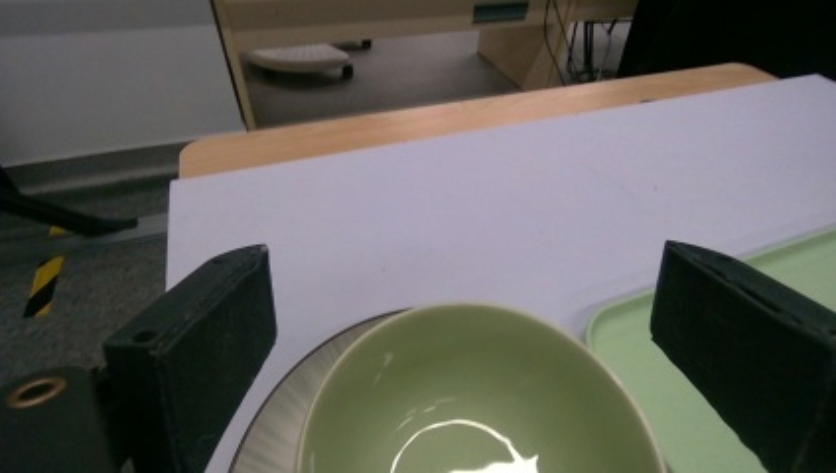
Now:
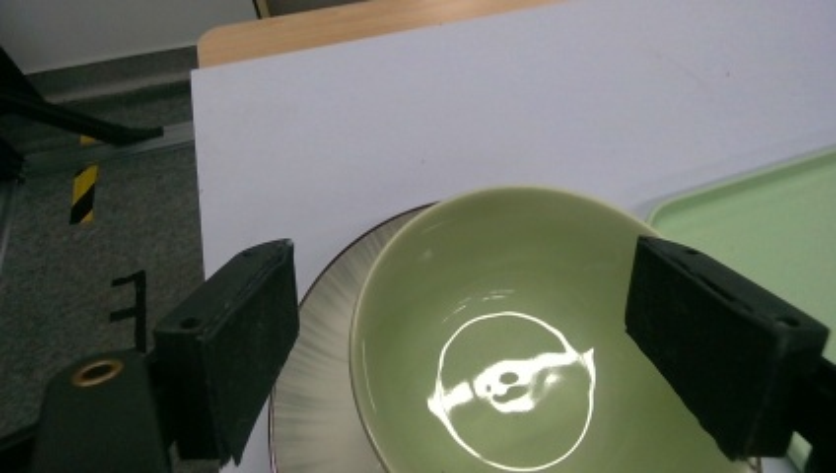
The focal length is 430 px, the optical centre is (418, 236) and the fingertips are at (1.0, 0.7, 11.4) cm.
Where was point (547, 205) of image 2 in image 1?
[488, 320]
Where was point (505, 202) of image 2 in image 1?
[455, 316]
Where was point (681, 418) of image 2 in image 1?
out of view
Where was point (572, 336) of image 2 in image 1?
[518, 443]
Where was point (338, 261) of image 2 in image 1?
[296, 370]
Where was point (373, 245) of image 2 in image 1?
[330, 354]
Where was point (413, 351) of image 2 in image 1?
[365, 461]
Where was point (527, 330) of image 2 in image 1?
[476, 438]
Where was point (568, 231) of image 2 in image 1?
[509, 343]
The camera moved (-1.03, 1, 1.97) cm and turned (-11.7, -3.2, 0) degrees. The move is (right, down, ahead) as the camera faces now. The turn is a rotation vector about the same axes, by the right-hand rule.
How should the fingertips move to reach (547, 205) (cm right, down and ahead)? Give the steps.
Same point in image 1: (488, 320)
Lens distortion: small
With the camera's turn undone = (488, 320) rotated by (11.7, 3.2, 0) degrees = (511, 232)
Disparity in x = 511 - 547 = -36 px
Pixels from centre = 511 - 418 = 93 px
Depth = (focal length × move right - pixels from centre × move ahead) / disparity = (430 × (-1.03) - 93 × 1.97) / (-36) = (-442.9 - 183.21) / (-36) = -626.11 / (-36) = 17.4 cm
Right of the camera = (x - centre x) × depth / focal length = (547 - 418) × 17.4 / 430 = 5.2 cm
Down from the camera = (y - centre y) × depth / focal length = (205 - 236) × 17.4 / 430 = -1.3 cm
Offset = (right, down, depth) - fingertips = (5.2, -1.3, 17.4) - (1.0, 0.7, 11.4) = (4.2, -2.0, 6.0) cm
Between the fingers? no
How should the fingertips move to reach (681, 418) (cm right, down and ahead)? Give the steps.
Same point in image 1: out of view, so can't triangulate
Estimated depth ≈ 15.2 cm
Right of the camera = (x - centre x) × depth / focal length = (681 - 418) × 15.2 / 430 = 9.3 cm
Down from the camera = (y - centre y) × depth / focal length = (418 - 236) × 15.2 / 430 = 6.4 cm
Offset = (right, down, depth) - fingertips = (9.3, 6.4, 15.2) - (1.0, 0.7, 11.4) = (8.3, 5.7, 3.8) cm
Between the fingers? no
